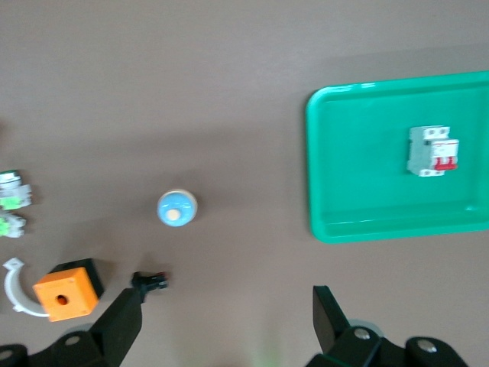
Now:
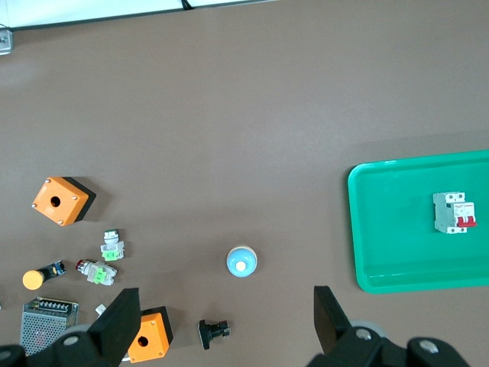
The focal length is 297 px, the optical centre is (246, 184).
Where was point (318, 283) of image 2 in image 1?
[269, 231]
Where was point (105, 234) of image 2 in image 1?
[1, 176]
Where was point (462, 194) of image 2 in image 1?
[446, 129]
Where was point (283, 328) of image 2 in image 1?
[229, 278]
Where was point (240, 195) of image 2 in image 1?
[171, 126]
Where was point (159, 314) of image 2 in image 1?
[81, 269]
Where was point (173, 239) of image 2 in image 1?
[91, 182]
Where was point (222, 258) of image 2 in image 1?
[154, 205]
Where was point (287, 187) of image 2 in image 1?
[232, 117]
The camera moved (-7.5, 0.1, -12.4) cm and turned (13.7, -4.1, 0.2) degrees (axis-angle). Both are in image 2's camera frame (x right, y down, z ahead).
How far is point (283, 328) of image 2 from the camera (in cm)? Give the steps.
In image 1: (229, 278)
Lens distortion: small
Corrected for the turn = (229, 278) rotated by (-13.7, 4.1, -0.2) degrees = (250, 364)
Disparity in y = 364 - 328 = 36 px
Pixels from centre = 364 - 184 = 180 px
Depth = (focal length * move down - pixels from centre * move ahead) / disparity = (297 * 0.1 - 180 * (-12.4)) / 36 = (29.7 - (-2232)) / 36 = 2261.7 / 36 = 62.8 cm
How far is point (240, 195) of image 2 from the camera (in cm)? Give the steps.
In image 1: (171, 126)
Lens distortion: small
Corrected for the turn = (171, 126) rotated by (-13.7, 4.1, -0.2) degrees = (194, 198)
Disparity in x = 194 - 240 = -46 px
Pixels from centre = 194 - 246 = -52 px
Depth = (focal length * move right - pixels from centre * move ahead) / disparity = (297 * (-7.5) - (-52) * (-12.4)) / (-46) = (-2227.5 - 644.8) / (-46) = -2872.3 / (-46) = 62.4 cm
